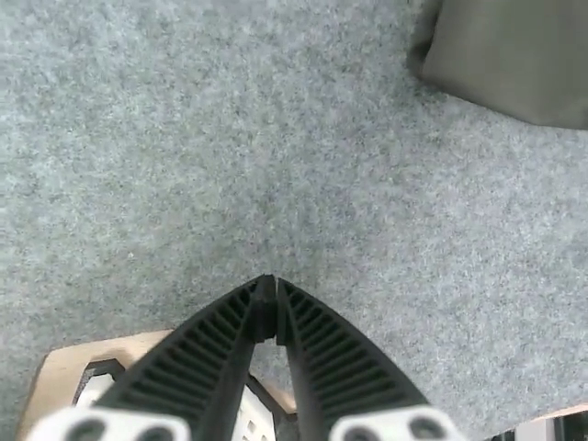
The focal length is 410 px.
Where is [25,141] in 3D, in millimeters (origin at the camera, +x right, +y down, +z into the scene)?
(-127, -36, 190)

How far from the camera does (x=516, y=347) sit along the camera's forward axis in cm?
23.5

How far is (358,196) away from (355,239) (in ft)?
0.074

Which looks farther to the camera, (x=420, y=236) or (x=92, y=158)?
(x=420, y=236)

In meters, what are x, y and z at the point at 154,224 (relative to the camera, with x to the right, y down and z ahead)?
(-0.071, 0.002, 0.202)

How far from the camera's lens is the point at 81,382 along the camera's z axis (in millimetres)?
206

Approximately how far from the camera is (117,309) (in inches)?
8.12

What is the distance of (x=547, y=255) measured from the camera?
0.748 feet

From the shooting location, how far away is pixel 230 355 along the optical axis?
9.8cm

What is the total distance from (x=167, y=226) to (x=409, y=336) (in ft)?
0.459

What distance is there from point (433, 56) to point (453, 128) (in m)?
0.040

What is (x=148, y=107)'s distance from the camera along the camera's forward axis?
0.636ft

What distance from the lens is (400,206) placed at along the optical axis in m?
0.214

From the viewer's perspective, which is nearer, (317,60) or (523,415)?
(317,60)

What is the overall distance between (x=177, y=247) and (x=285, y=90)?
0.305ft

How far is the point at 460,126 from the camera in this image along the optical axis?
0.693ft

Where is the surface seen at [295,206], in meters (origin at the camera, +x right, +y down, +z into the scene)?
(-0.003, -0.007, 0.208)

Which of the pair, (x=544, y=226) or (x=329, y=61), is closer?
(x=329, y=61)

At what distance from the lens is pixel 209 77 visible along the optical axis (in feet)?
0.638

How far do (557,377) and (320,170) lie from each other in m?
0.185

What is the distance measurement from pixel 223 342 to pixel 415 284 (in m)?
0.143
